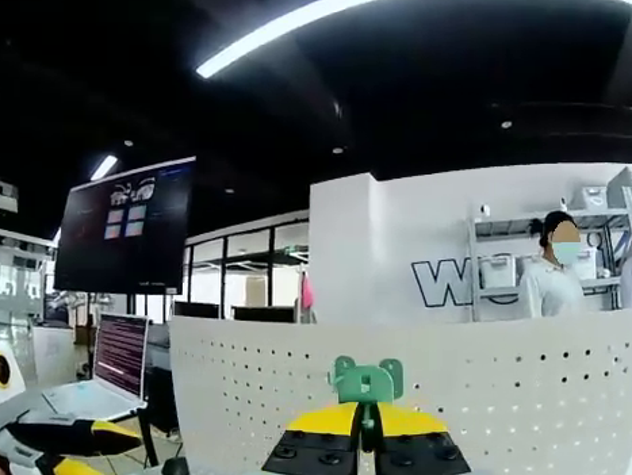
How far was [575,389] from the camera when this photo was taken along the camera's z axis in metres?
0.158

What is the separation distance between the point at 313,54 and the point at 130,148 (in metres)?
2.040

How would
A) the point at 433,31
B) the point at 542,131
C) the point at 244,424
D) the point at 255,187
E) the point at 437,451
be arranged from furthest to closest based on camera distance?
the point at 255,187 → the point at 542,131 → the point at 433,31 → the point at 244,424 → the point at 437,451

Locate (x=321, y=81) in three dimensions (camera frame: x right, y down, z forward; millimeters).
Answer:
(0, -1314, 2168)

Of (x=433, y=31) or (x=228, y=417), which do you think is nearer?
(x=228, y=417)

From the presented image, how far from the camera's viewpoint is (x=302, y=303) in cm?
277.7

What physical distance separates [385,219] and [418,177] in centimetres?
58.8

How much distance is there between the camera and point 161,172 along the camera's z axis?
693 millimetres

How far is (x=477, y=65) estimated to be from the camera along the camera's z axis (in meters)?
1.713

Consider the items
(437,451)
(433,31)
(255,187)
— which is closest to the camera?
(437,451)

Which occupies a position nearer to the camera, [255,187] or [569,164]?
[569,164]

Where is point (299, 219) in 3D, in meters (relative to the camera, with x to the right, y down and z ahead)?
(-0.233, -0.252, 4.107)

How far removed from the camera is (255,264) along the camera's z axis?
4.434 meters

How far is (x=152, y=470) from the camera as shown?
41.1cm

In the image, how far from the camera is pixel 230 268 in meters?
4.725

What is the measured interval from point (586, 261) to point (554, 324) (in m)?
2.145

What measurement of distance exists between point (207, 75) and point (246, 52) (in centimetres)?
33.2

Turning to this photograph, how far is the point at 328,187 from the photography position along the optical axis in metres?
3.176

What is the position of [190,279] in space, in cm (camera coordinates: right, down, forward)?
(-251.5, 75.8, 526.3)

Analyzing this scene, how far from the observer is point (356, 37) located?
1.723 m

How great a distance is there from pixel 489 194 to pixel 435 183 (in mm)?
579

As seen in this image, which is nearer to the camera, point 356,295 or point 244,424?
point 244,424

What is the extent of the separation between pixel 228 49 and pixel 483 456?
6.268 ft
